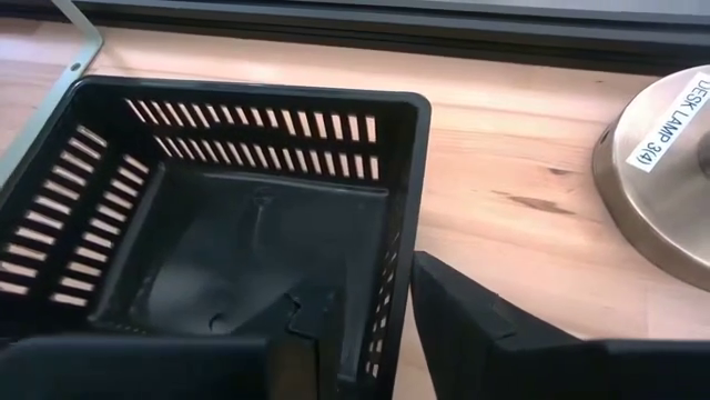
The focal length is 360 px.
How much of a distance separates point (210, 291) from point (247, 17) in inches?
6.55

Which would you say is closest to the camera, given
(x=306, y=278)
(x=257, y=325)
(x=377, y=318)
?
(x=257, y=325)

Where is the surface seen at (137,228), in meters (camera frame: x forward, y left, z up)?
(0.178, 0.107, -0.013)

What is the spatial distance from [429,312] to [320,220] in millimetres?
90

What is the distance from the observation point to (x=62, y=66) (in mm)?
249

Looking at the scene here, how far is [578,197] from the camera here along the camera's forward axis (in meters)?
0.160

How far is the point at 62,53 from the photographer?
0.836ft

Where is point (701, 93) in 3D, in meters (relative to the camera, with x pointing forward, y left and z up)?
(0.149, -0.147, 0.046)

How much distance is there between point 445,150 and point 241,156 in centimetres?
9.9

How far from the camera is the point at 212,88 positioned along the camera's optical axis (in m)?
0.135

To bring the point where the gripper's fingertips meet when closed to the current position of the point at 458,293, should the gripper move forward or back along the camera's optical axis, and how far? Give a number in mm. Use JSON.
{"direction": "back", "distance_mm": 35}

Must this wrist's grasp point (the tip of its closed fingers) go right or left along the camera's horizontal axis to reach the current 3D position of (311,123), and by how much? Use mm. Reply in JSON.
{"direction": "left", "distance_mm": 26}

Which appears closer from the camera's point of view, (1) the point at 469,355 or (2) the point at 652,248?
(1) the point at 469,355

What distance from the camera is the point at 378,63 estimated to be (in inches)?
8.26

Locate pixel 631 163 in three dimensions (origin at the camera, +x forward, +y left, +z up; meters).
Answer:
(0.145, -0.115, 0.016)

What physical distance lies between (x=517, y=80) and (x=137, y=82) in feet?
0.598

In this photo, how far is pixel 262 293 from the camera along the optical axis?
158mm

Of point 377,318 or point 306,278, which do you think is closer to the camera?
point 377,318

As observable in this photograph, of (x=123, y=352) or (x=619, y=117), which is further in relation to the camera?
(x=619, y=117)

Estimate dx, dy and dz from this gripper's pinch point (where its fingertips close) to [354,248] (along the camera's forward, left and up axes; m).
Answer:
(0.051, 0.009, -0.002)

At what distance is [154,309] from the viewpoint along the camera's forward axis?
0.161 metres

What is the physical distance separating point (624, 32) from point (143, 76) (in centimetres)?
27.7

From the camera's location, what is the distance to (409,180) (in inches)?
4.33

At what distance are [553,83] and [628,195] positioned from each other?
0.245ft

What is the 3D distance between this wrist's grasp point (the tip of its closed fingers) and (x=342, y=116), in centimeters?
5.7

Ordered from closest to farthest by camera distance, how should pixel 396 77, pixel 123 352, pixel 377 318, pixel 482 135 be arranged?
pixel 123 352, pixel 377 318, pixel 482 135, pixel 396 77

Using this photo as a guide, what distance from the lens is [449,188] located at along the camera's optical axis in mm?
170
